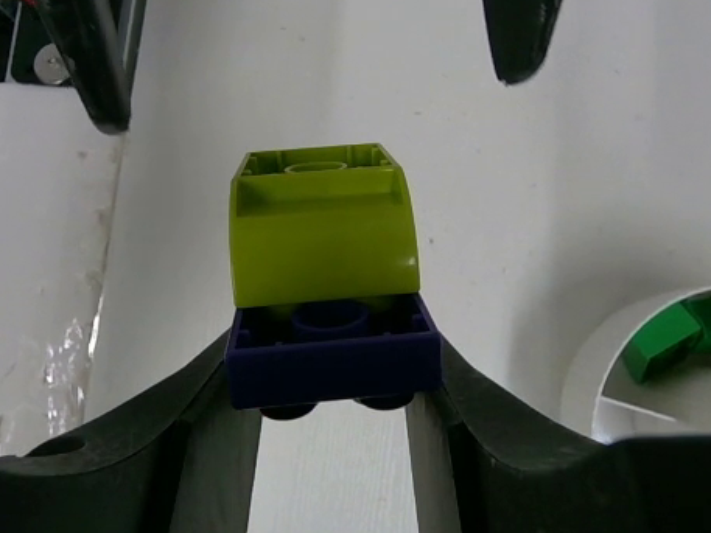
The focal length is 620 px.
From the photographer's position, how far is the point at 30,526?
4.8cm

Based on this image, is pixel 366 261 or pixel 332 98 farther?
pixel 332 98

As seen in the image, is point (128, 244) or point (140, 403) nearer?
point (140, 403)

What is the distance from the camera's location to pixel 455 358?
0.113 meters

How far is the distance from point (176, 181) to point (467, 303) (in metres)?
0.209

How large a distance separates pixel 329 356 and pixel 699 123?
15.00 inches

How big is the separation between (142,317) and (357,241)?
337 millimetres

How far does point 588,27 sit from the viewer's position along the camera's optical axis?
15.56 inches

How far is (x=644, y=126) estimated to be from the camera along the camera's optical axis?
386 mm

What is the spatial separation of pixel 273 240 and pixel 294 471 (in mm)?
317

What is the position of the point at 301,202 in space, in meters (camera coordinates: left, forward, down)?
(0.010, 0.109, -0.011)

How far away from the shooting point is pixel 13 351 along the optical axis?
0.413 metres

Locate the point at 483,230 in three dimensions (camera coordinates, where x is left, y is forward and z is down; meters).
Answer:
(-0.081, 0.391, -0.023)

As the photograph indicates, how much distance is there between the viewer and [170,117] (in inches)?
16.45

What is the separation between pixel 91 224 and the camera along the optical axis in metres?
0.416

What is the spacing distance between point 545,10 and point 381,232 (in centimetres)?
5.6

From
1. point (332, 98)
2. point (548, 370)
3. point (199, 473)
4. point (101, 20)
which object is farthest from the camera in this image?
point (332, 98)

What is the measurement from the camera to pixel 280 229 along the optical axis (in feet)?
0.338

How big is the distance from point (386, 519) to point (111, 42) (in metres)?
0.342

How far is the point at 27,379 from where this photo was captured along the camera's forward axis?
0.410 m

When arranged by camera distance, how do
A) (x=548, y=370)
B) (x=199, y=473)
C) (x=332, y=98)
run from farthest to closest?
1. (x=332, y=98)
2. (x=548, y=370)
3. (x=199, y=473)

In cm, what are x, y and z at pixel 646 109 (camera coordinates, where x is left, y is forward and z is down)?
(-18.6, 38.7, -10.0)
